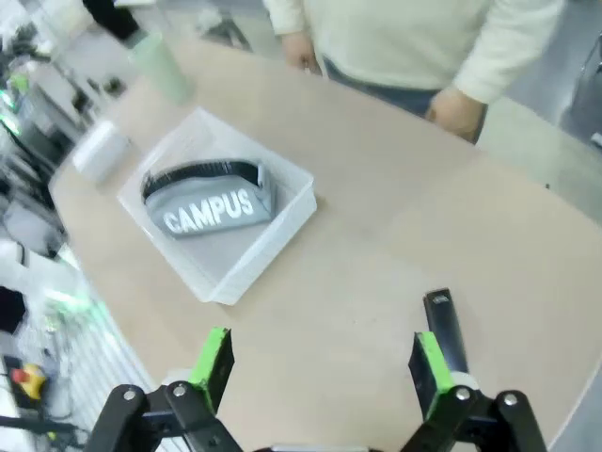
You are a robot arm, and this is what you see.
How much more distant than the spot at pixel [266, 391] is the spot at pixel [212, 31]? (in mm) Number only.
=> 1291
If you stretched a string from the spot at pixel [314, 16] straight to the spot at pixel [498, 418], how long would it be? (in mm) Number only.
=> 665
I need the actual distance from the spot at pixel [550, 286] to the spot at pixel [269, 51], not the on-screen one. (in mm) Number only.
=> 2123
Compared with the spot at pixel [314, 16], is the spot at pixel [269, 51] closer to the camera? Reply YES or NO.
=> NO.
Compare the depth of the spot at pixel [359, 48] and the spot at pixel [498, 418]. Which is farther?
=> spot at pixel [359, 48]
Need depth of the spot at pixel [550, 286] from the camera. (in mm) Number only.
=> 355
